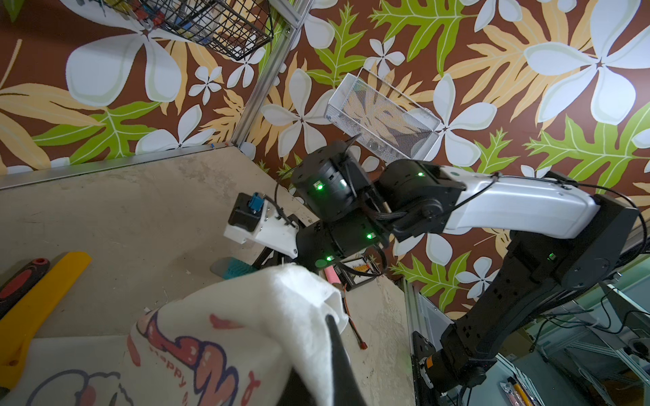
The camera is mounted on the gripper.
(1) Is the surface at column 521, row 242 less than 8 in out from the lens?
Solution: Nope.
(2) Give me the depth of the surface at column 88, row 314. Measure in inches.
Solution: 10.1 in.
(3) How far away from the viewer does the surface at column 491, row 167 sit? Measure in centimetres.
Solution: 61.5 cm.
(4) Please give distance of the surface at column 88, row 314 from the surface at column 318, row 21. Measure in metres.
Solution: 0.746 m.
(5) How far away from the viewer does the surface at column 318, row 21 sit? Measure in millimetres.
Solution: 638 mm.
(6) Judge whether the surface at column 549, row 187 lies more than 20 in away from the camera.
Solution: Nope.
